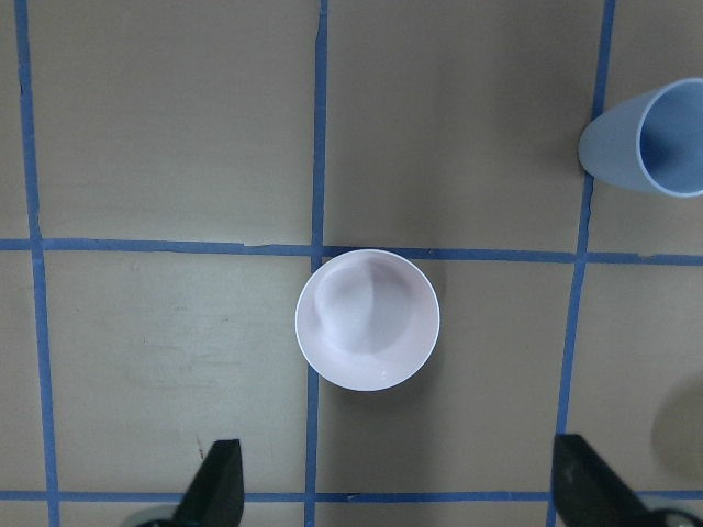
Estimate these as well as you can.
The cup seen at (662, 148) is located 38 cm from the end effector's fingertips.
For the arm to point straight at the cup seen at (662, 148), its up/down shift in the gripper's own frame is 12 cm up.
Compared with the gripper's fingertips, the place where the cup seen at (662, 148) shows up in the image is higher.
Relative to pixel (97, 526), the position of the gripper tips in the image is higher.
